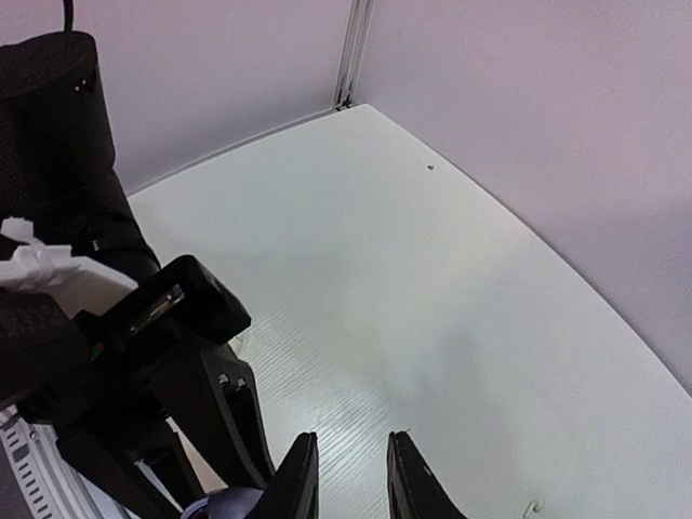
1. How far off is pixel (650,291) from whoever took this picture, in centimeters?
about 48.9 centimeters
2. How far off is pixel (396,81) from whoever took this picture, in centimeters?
about 70.5 centimeters
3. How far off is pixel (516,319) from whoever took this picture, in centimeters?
about 50.9 centimeters
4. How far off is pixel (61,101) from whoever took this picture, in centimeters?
about 9.6 centimeters
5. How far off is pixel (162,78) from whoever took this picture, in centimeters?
about 48.7 centimeters
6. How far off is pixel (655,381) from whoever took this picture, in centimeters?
about 47.5 centimeters
